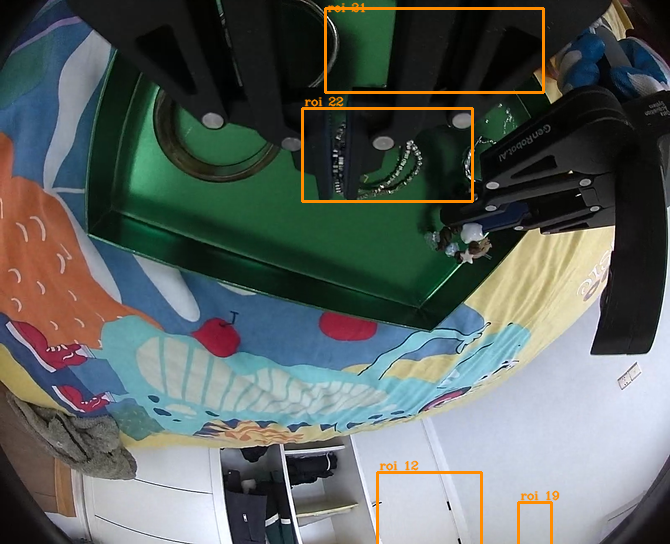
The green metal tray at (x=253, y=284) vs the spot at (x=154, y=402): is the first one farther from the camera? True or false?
False
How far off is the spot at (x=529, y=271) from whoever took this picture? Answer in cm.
The spot at (x=529, y=271) is at a depth of 28.0 centimeters.
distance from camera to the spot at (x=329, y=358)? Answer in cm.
From the viewpoint of this photo, the spot at (x=329, y=358) is 28.6 centimeters away.
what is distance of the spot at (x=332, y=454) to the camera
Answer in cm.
Along the camera's viewing axis, the spot at (x=332, y=454) is 120.7 centimeters out.
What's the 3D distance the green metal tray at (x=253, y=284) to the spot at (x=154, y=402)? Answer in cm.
The green metal tray at (x=253, y=284) and the spot at (x=154, y=402) are 40.7 centimeters apart.
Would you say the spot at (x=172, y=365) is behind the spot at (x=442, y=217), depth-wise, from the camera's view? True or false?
True
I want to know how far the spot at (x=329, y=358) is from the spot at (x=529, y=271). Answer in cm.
Straight-line distance, the spot at (x=329, y=358) to the spot at (x=529, y=271): 28.7 centimeters.
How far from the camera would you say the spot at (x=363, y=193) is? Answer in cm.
The range from the camera to the spot at (x=363, y=193) is 16.4 centimeters.
